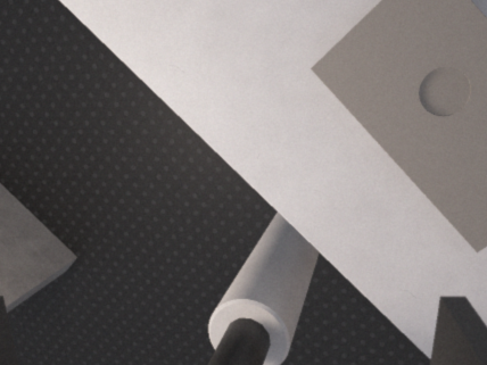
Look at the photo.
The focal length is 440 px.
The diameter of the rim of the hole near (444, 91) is 0.039 m.
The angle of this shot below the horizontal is 66°.
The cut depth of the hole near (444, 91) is 0.003 m.
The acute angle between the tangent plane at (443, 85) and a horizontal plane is 0°.
